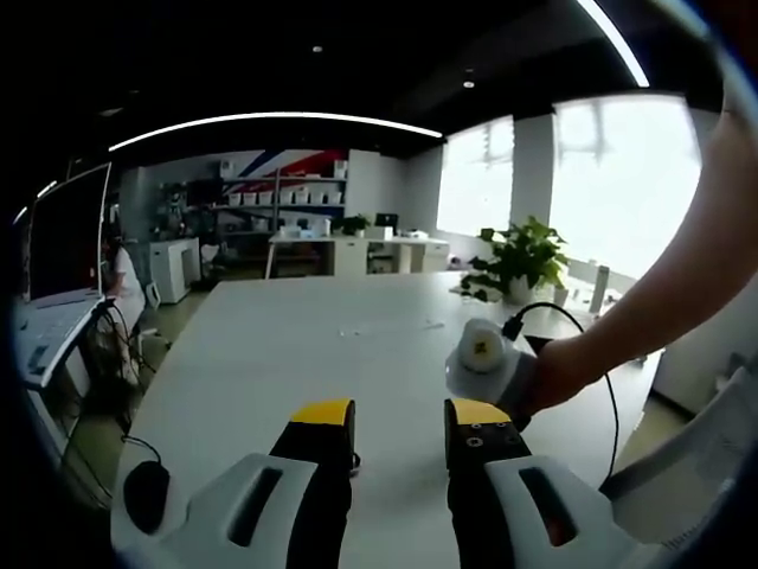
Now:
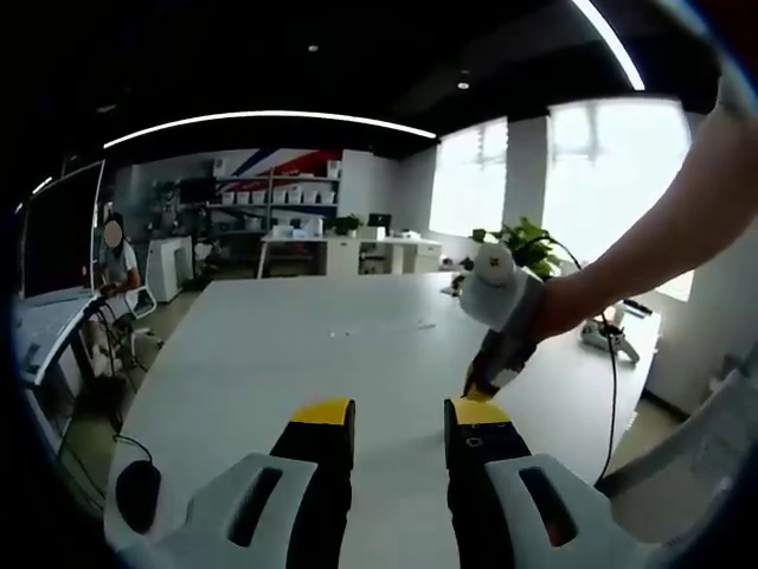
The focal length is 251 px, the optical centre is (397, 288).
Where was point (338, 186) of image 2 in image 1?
[345, 186]
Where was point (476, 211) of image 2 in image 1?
[484, 210]
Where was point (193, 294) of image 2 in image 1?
[201, 295]
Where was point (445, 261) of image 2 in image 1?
[454, 260]
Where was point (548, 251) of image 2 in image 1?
[556, 250]
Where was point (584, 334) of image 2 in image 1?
hidden
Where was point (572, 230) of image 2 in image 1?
[580, 227]
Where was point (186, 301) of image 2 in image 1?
[194, 302]
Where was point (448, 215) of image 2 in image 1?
[455, 214]
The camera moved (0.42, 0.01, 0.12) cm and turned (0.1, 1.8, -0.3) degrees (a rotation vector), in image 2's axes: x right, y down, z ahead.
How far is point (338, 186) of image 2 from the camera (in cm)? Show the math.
Same point in image 1: (345, 186)
Lens distortion: too large to triangulate
Estimated depth ~ 562.9 cm
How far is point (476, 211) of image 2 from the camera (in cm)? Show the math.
Same point in image 1: (484, 210)
Lens distortion: too large to triangulate
Estimated depth ~ 366.8 cm
